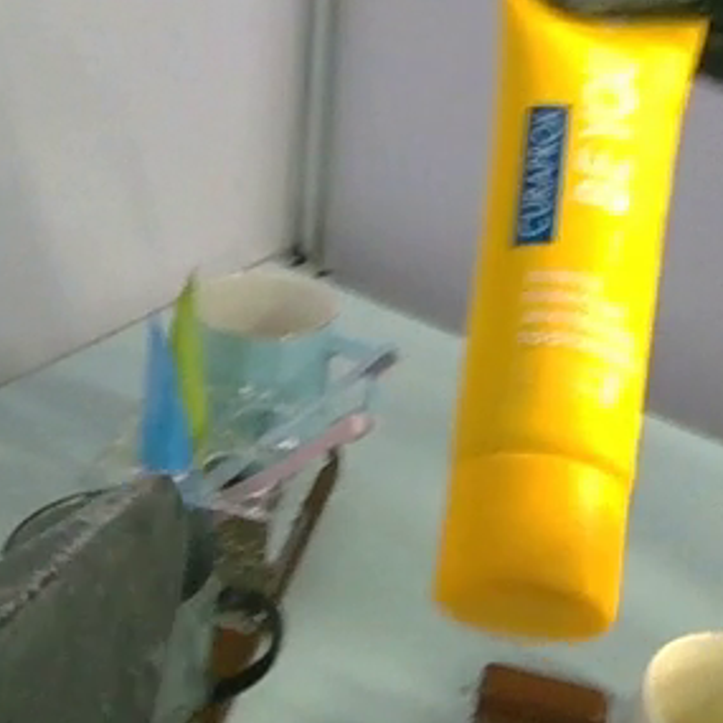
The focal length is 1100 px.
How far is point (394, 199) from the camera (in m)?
0.989
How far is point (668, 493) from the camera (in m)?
0.766
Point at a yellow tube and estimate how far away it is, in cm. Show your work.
Pixel: (589, 77)
Opposite edges: (477, 270), (656, 290)
Apparent size = √((656 - 477)² + (290 - 270)²) = 180 px
Real size ≈ 3.2 cm
Distance from the camera = focal length × real size / apparent size = 1100 × 3.2 / 180 = 19.6 cm
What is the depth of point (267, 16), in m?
0.902
